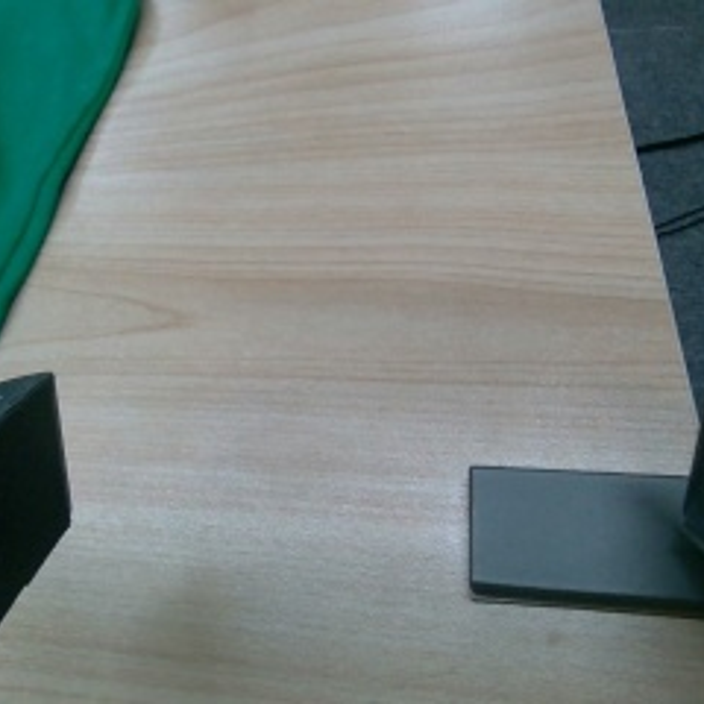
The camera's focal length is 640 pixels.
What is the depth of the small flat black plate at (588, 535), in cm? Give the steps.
Physical span: about 2.1 cm
Opposite edges: (612, 608), (619, 473)
Span in pixels = sqrt((619 - 612)^2 + (608 - 473)^2) = 135 px
Distance from the camera = focal length * physical span / span in pixels = 640 * 2.1 / 135 = 10.0 cm
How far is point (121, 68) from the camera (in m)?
0.207
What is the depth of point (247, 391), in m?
0.130
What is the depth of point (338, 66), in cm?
18.8
